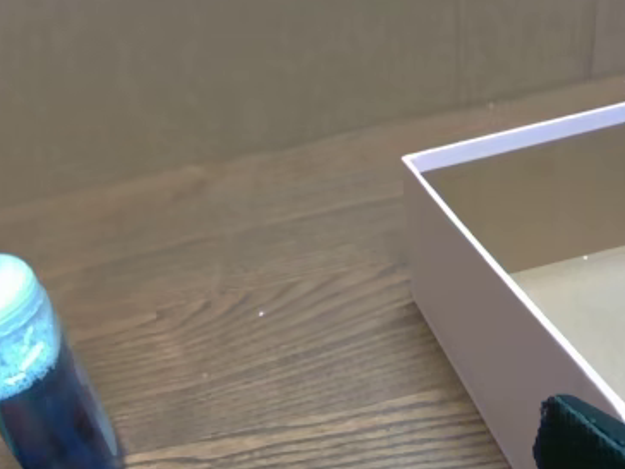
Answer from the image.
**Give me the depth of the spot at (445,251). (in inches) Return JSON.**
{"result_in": 10.5}

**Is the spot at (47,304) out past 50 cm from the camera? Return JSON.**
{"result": false}

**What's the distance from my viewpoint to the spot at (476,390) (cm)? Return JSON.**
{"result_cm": 28.0}

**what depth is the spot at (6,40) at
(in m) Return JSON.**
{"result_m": 0.510}

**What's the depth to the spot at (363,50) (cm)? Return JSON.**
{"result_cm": 57.2}

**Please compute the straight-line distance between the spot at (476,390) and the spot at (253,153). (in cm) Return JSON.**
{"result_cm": 39.1}

